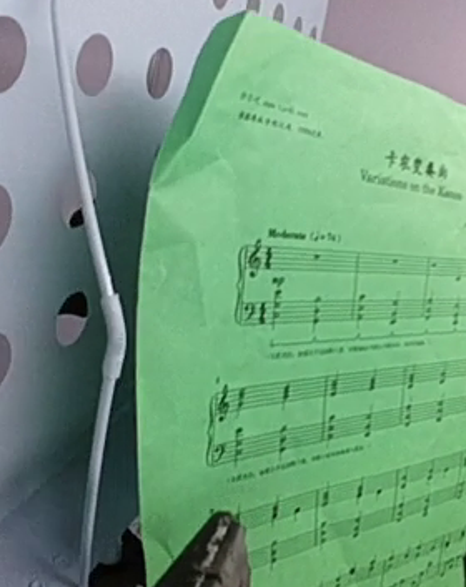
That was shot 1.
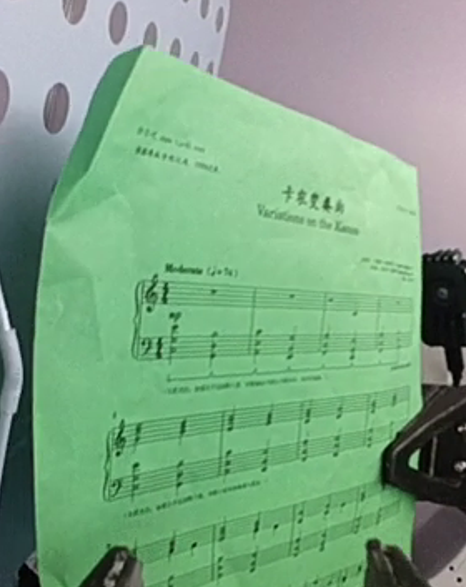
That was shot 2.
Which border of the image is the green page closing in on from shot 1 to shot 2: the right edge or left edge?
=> left edge
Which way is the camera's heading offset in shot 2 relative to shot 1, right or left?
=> right
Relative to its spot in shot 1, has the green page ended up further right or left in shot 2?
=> left
